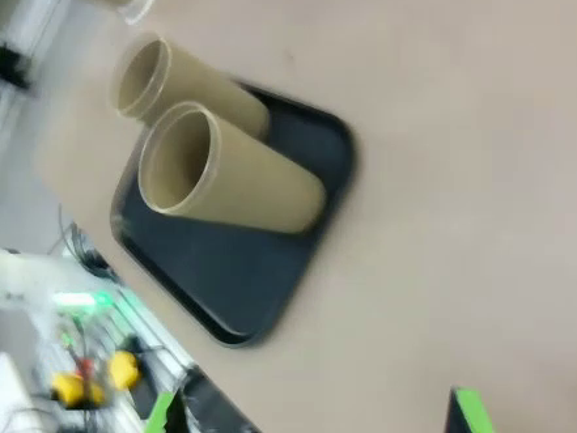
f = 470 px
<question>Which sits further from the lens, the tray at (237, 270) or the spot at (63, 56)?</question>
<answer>spot at (63, 56)</answer>
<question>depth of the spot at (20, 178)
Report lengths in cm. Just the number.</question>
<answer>308.7</answer>
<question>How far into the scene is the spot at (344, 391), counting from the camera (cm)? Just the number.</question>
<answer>40.3</answer>
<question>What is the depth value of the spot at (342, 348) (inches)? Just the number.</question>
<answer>16.3</answer>
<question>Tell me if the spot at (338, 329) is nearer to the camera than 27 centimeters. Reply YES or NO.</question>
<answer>NO</answer>
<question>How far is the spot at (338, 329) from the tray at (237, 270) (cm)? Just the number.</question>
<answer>13.9</answer>
